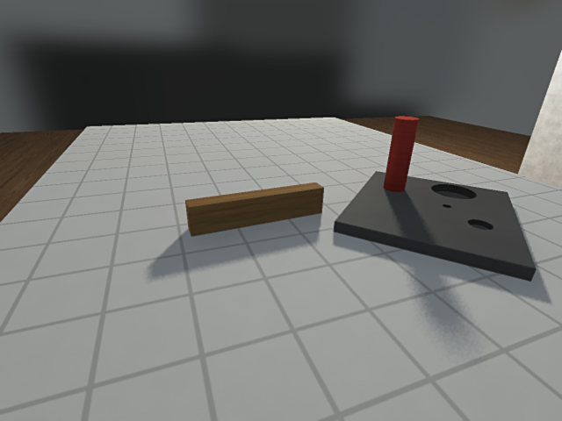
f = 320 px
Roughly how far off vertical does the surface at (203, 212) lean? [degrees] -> 0°
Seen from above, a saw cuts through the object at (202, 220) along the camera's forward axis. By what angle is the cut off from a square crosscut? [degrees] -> 24°
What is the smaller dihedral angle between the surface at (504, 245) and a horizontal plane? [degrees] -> 0°
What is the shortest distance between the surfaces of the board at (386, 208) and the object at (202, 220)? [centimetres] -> 2 centimeters
